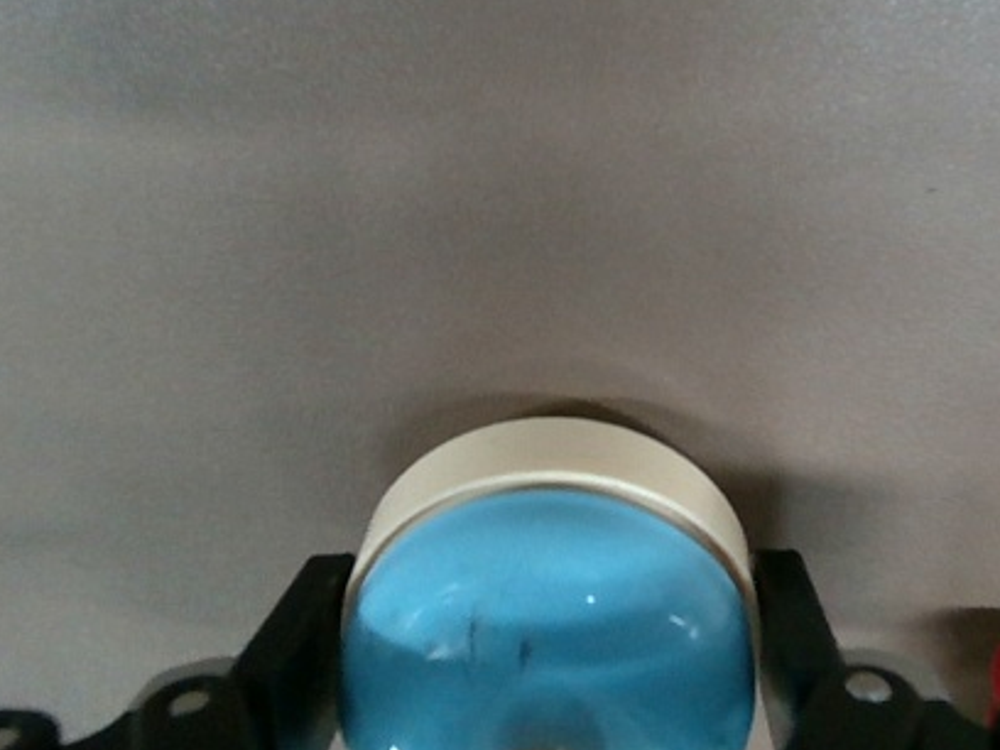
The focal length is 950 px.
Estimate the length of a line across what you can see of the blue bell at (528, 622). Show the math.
Physical size ≈ 5.7 cm
Endpoints: (341, 622), (758, 622)
Size in the image = 758 − 341 = 417 px
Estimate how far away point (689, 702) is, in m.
0.120
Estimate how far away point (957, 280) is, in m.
0.142
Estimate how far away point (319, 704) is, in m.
0.135
